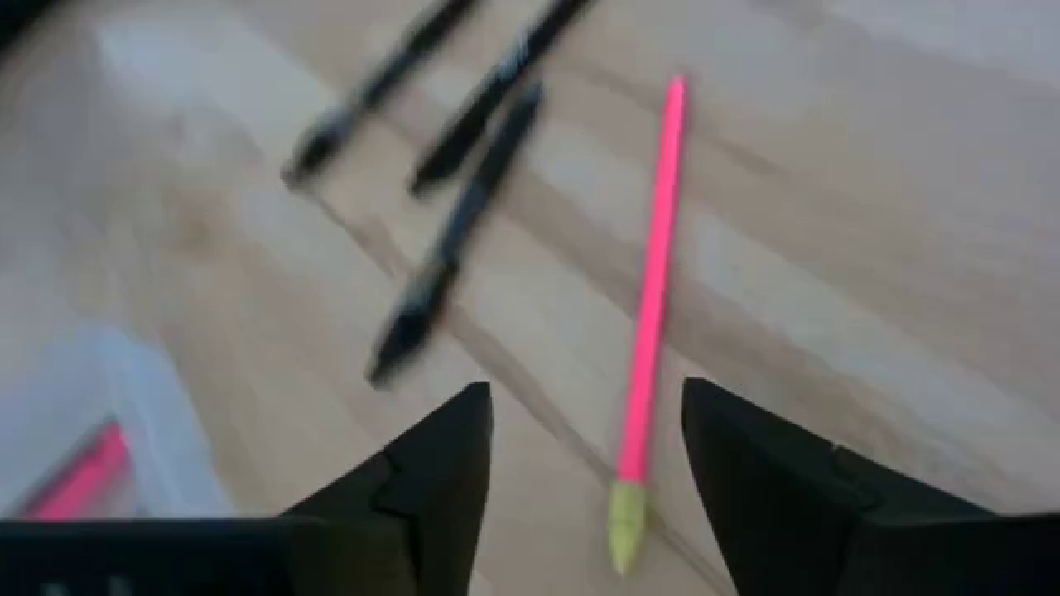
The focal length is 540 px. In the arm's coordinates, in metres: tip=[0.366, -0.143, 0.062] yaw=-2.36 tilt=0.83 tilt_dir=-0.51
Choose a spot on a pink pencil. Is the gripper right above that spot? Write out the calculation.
Pink pencil: pixel (626, 494)
Going straight down, the gripper lands at: (629, 451)
Offset right in the picture ≈ -0.002 m
Offset up in the picture ≈ -0.013 m
Picture right, in the arm's axes = (cos(yaw), sin(yaw)) = (cos(-2.36), sin(-2.36)) = (-0.710, -0.704)
Picture up, in the arm's axes = (-sin(yaw), cos(yaw)) = (0.704, -0.710)
Move = offset right * picture right + offset up * picture up = -0.002 * (-0.710, -0.704) + (-0.013) * (0.704, -0.710) = (-0.008, 0.011) m
Target = tip + move = (0.366, -0.143) + (-0.008, 0.011) = (0.358, -0.132) m
Length of the move = sqrt((-0.008)^2 + 0.011^2) = 0.014 m
Lined up (within 0.02 m)? 0.014 < 0.02, so yes
